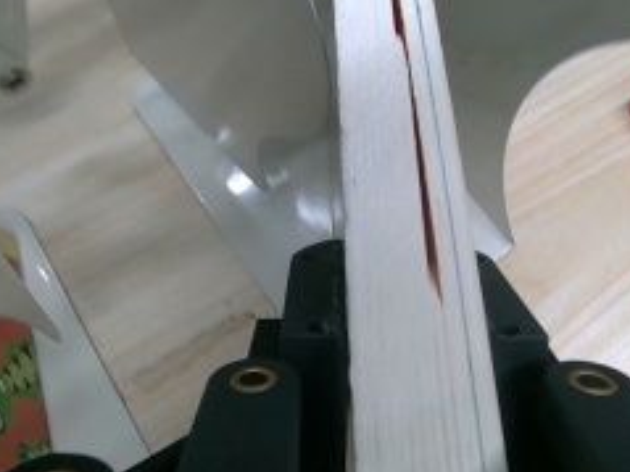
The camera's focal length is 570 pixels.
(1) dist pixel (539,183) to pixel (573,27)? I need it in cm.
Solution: 9.8
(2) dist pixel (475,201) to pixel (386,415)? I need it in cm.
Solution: 16.2
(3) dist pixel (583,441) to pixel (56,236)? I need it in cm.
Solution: 19.3
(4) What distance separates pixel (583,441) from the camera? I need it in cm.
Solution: 6.0
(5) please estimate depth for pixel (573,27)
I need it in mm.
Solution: 130
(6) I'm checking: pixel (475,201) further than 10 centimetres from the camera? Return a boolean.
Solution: true
